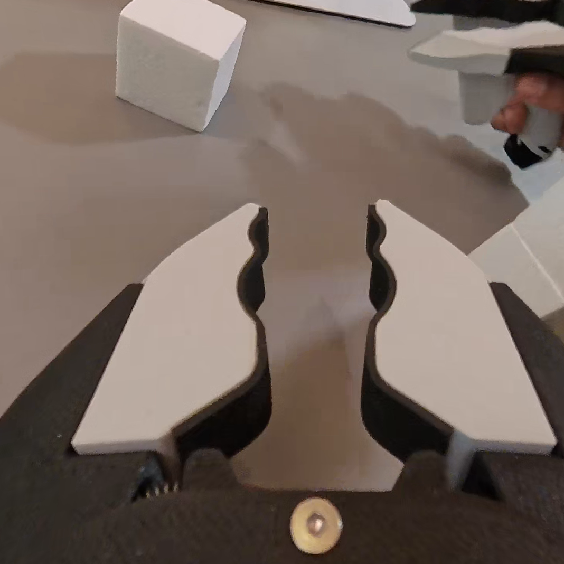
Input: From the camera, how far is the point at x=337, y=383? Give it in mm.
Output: Roughly 193 millimetres from the viewpoint.
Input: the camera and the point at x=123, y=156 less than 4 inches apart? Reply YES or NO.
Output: NO
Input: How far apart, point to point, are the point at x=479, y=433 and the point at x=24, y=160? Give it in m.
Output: Around 0.211 metres, point to point.
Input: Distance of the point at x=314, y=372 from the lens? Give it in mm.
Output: Roughly 192 millimetres from the viewpoint.
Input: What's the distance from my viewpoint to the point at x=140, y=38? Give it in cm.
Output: Estimated at 19.9 centimetres.
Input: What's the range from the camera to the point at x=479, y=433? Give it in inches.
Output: I'd estimate 2.5 inches.
